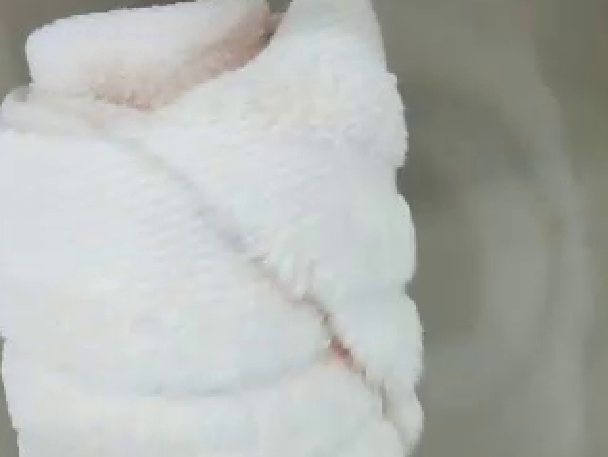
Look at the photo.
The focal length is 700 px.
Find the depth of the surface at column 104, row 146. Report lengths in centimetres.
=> 8.3
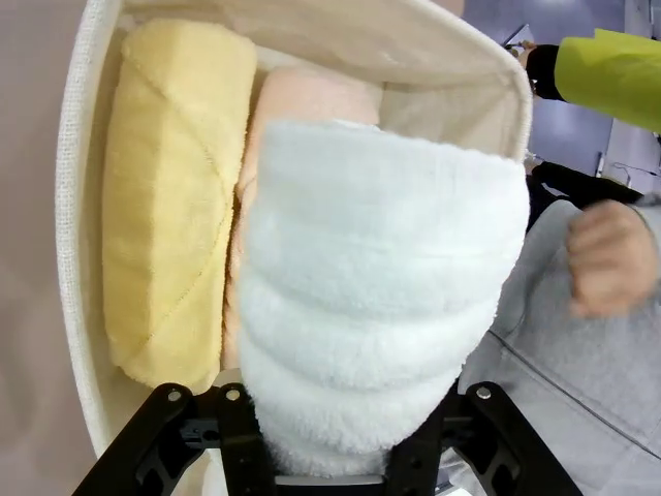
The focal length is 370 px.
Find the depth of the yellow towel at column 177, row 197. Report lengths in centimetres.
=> 17.8
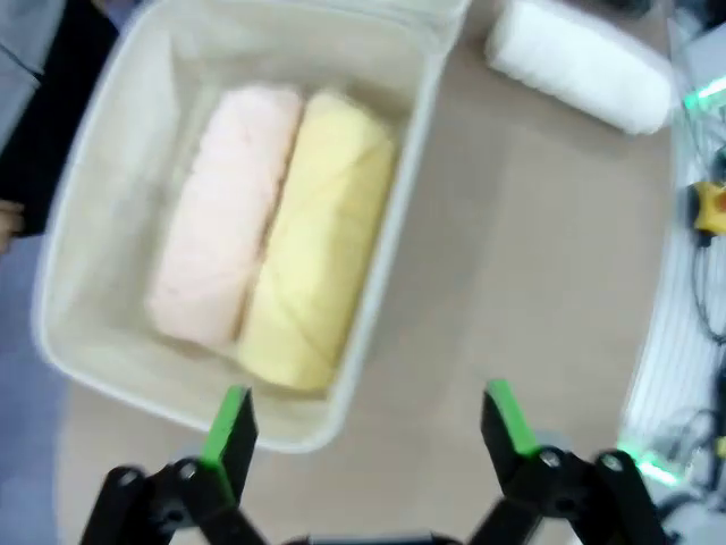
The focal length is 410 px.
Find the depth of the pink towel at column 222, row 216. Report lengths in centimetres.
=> 30.3
